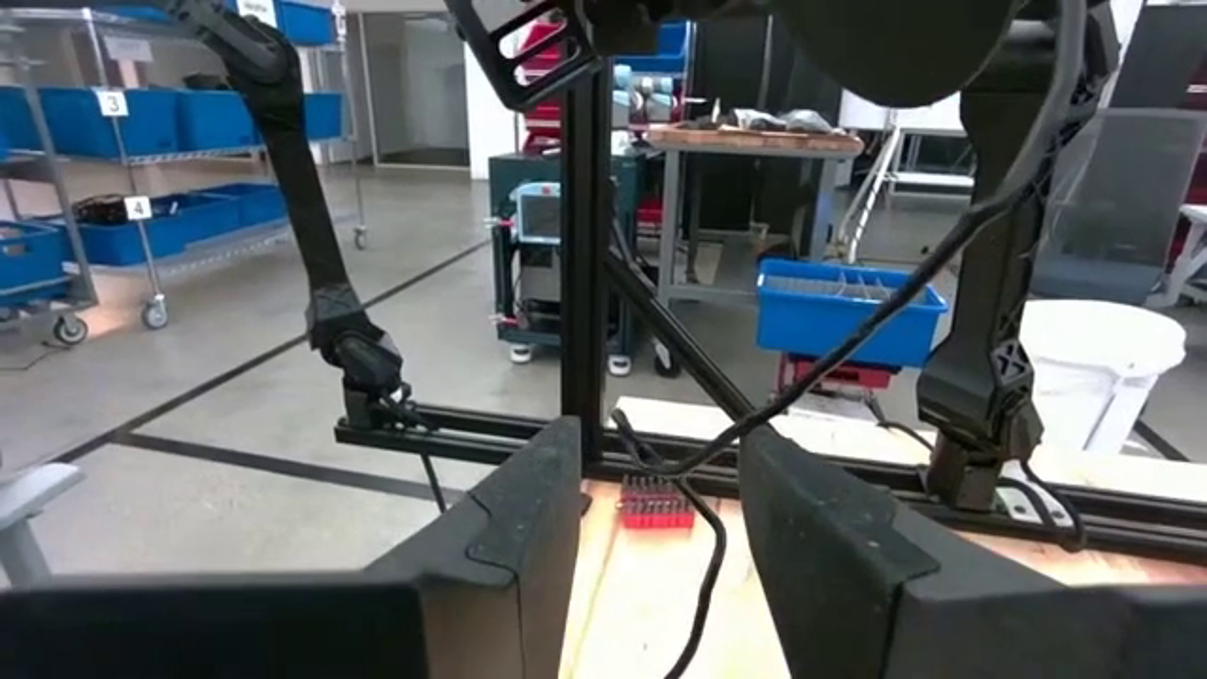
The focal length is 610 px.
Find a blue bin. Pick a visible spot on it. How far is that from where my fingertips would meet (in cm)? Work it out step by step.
Where the fingertips would meet: at (665, 446), depth ≈ 10.9 cm
Blue bin: at (212, 112), depth ≈ 301.2 cm
Ahead = object depth − fingertip depth = 301.2 − 10.9 = 290.3 cm
Right of the fingertips ≈ -197.5 cm
Down from the fingertips ≈ -116.7 cm
Distance = √(ahead² + right² + down²) = √(290.3² + (-197.5)² + (-116.7)²) = 370.0 cm
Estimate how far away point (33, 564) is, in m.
0.691
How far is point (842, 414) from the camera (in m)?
2.033
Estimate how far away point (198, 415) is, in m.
2.160
